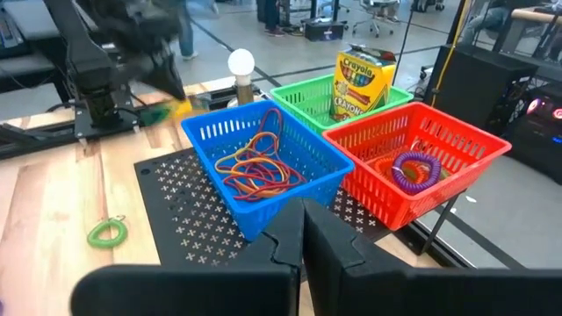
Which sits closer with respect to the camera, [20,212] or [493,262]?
[20,212]

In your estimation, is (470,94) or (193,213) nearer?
(193,213)

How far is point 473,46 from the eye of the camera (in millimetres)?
2201

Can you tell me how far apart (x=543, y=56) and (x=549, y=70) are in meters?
0.266

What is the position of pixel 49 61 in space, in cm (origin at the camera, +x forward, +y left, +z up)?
(81.9, 66.8, 28.6)

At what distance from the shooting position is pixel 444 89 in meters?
2.205

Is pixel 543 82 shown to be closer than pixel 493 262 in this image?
No

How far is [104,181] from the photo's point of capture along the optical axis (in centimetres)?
50.8

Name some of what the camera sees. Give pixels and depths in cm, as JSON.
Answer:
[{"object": "purple coil", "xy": [417, 171], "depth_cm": 29.9}, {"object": "crayon box", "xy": [364, 79], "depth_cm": 34.4}]

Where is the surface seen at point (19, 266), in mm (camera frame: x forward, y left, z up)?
(373, 344, -141)

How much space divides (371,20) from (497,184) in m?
3.906

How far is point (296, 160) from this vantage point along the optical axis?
0.318 meters

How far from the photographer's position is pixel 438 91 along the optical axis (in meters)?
2.179

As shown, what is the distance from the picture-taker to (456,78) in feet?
6.912

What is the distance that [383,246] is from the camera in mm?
408

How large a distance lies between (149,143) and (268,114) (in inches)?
14.69

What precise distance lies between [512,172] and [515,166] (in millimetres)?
90

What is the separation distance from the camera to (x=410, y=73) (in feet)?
10.533
